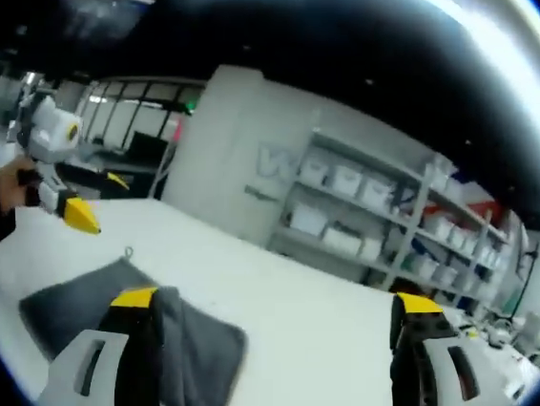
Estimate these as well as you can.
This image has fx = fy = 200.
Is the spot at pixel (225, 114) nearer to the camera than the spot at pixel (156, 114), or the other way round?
spot at pixel (225, 114)

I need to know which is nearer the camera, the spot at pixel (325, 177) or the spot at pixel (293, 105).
spot at pixel (325, 177)

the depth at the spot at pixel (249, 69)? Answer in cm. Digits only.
263

